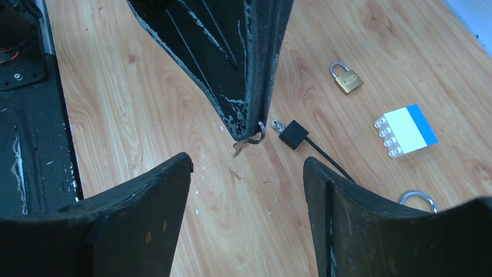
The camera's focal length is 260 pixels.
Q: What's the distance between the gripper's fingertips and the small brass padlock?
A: 0.332 m.
